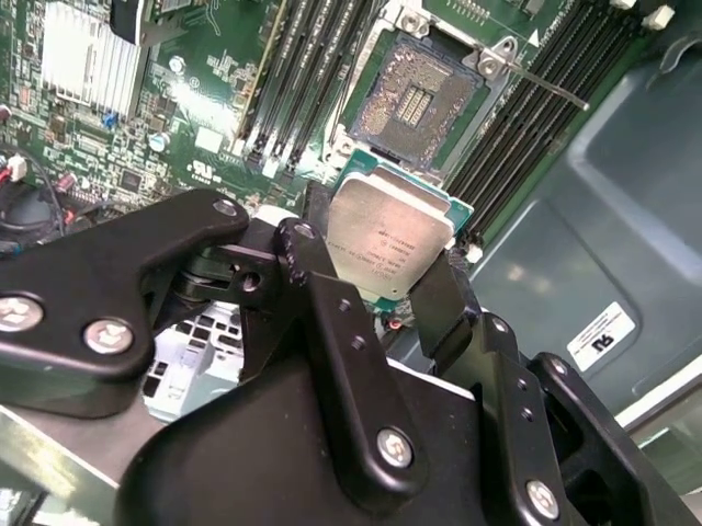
Does the cpu located at (389,232) or the green motherboard located at (166,132) sit farther from the camera?
Answer:
the green motherboard
Measure the point at (692,300) to the thin locking lever located at (564,93), straight line. Answer in cm.
Answer:
13.0 centimetres
From the camera, how far is the thin locking lever located at (564,93) (cm)?
Answer:
23.1 centimetres
Between the point at (619,260) and the point at (477,171), what's closest to the camera?
Answer:
the point at (619,260)
In terms of distance from the camera, does the point at (47,409) exceed the point at (625,205)? Answer yes or no.
Answer:
no
At what distance from the camera does the point at (90,264) appear (cm)?
Answer:
7.0 centimetres
